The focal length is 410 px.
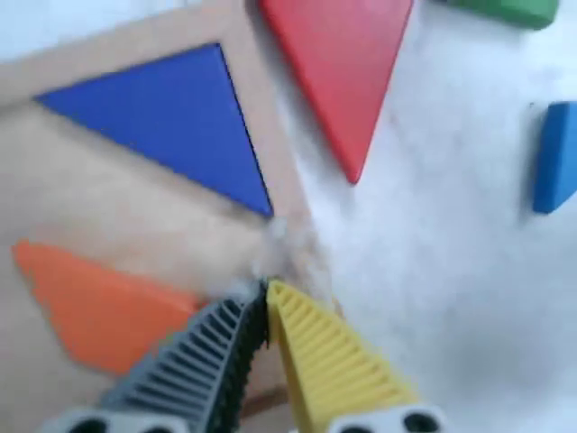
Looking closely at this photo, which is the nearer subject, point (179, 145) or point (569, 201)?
point (179, 145)

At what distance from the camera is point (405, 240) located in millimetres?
127

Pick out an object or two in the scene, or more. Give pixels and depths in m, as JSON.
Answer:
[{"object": "square wooden tray", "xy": [270, 134], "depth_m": 0.113}, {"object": "red triangle", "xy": [339, 64], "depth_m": 0.110}, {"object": "dark blue triangle", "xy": [170, 116], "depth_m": 0.109}]

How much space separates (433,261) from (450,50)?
0.064 m

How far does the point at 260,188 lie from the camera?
0.113 m

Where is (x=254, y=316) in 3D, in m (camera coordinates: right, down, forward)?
(-0.009, 0.028, 0.114)

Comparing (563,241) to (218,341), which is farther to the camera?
(563,241)

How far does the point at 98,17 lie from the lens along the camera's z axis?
11.0cm

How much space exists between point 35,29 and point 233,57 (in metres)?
0.053

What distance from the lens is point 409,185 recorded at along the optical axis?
0.125 metres

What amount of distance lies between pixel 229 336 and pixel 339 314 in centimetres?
3.8

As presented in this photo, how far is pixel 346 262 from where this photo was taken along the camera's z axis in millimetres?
125

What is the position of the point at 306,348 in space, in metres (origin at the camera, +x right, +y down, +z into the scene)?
(0.004, 0.031, 0.096)

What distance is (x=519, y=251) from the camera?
132 millimetres

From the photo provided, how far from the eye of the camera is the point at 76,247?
0.115 metres

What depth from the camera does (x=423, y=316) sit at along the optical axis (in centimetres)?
13.0

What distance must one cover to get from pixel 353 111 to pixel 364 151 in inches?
0.44
